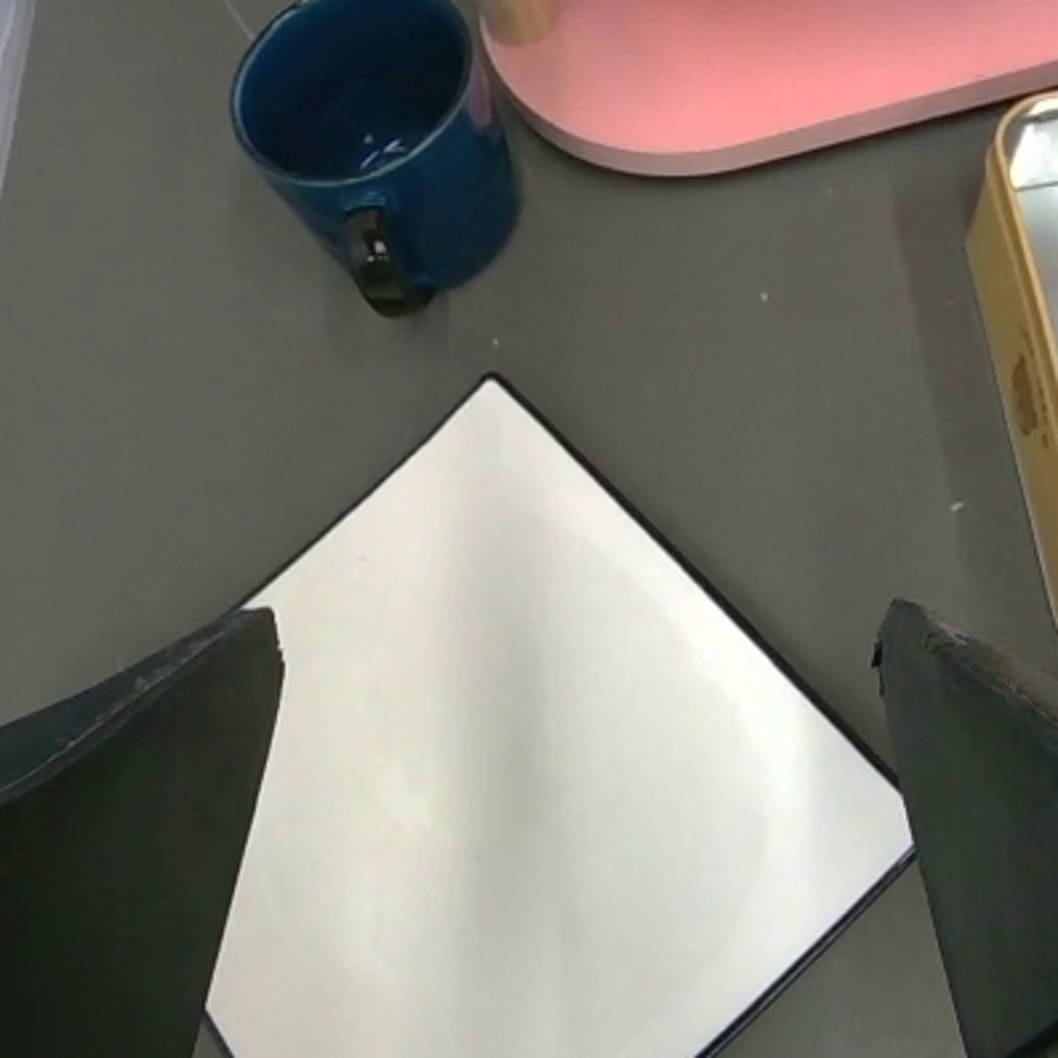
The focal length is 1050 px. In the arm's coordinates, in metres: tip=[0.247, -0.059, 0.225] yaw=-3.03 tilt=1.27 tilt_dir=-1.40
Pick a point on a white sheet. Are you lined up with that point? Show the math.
White sheet: pixel (558, 830)
Going straight down, the gripper lands at: (687, 797)
Gap right in the image ≈ -0.041 m
Gap up in the image ≈ -0.009 m
Image right, in the arm's axes = (cos(yaw), sin(yaw)) = (cos(-3.03), sin(-3.03)) = (-0.994, -0.111)
Image up, in the arm's axes = (-sin(yaw), cos(yaw)) = (0.111, -0.994)
Move = gap right × image right + gap up × image up = -0.041 × (-0.994, -0.111) + (-0.009) × (0.111, -0.994) = (0.040, 0.013) m
New position = tip + move = (0.247, -0.059) + (0.040, 0.013) = (0.287, -0.046) m
Length of the move = √(0.040² + 0.013²) = 0.042 m
Lined up (within 0.02 m)? 0.042 ≥ 0.02, so no
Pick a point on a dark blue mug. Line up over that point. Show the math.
Dark blue mug: pixel (369, 123)
Going straight down, the gripper lands at: (687, 797)
Gap right in the image ≈ -0.116 m
Gap up in the image ≈ 0.261 m
Image right, in the arm's axes = (cos(yaw), sin(yaw)) = (cos(-3.03), sin(-3.03)) = (-0.994, -0.111)
Image up, in the arm's axes = (-sin(yaw), cos(yaw)) = (0.111, -0.994)
Move = gap right × image right + gap up × image up = -0.116 × (-0.994, -0.111) + 0.261 × (0.111, -0.994) = (0.144, -0.247) m
New position = tip + move = (0.247, -0.059) + (0.144, -0.247) = (0.391, -0.306) m
Length of the move = √(0.144² + (-0.247)²) = 0.286 m
Lined up before the move (within 0.02 m)? 0.286 ≥ 0.02, so no
